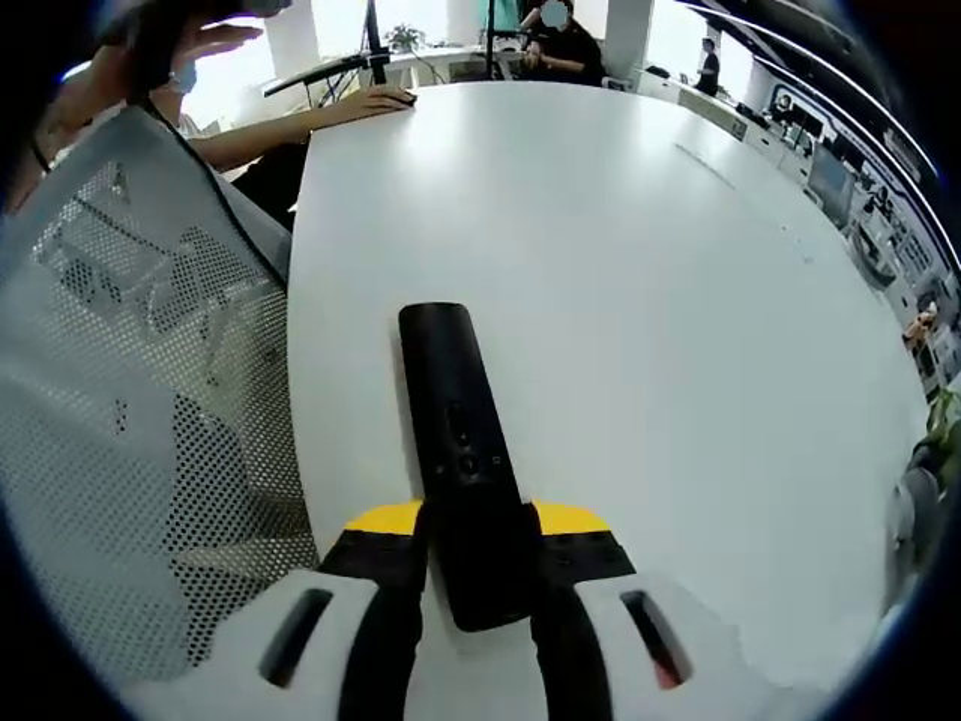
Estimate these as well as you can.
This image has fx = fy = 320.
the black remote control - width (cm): 3.4
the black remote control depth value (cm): 10.3
